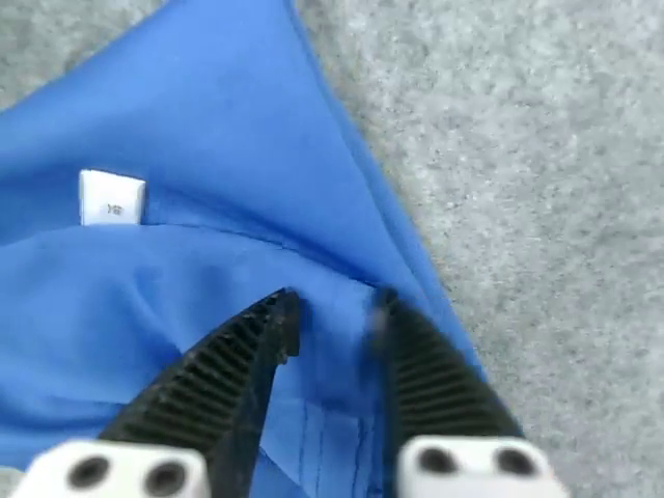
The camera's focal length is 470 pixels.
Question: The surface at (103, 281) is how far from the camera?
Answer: 13.4 cm

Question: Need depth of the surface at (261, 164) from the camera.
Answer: 12.3 cm

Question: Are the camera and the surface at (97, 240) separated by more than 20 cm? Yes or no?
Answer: no

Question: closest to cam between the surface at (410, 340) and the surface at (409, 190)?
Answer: the surface at (410, 340)

